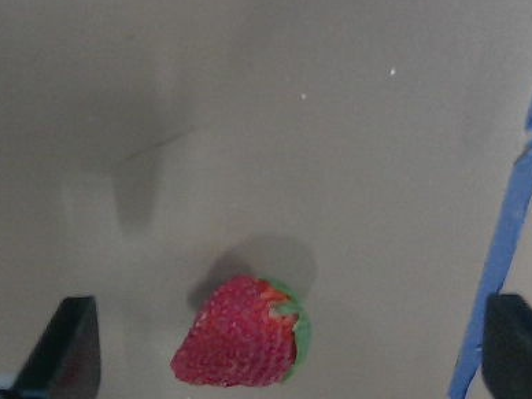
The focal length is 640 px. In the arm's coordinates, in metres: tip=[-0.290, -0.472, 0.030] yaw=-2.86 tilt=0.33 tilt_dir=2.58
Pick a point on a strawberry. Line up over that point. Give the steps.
Strawberry: at (244, 332)
Spot straight below the gripper: (261, 244)
Offset right in the picture ≈ -0.009 m
Offset up in the picture ≈ -0.011 m
Picture right, in the arm's axes = (cos(yaw), sin(yaw)) = (cos(-2.86), sin(-2.86)) = (-0.961, -0.278)
Picture up, in the arm's axes = (-sin(yaw), cos(yaw)) = (0.278, -0.961)
Move = offset right * picture right + offset up * picture up = -0.009 * (-0.961, -0.278) + (-0.011) * (0.278, -0.961) = (0.006, 0.013) m
Target = tip + move = (-0.290, -0.472) + (0.006, 0.013) = (-0.284, -0.459) m
Distance to move = sqrt(0.006^2 + 0.013^2) = 0.014 m
Lined up already (within 0.02 m)? 0.014 < 0.02, so yes
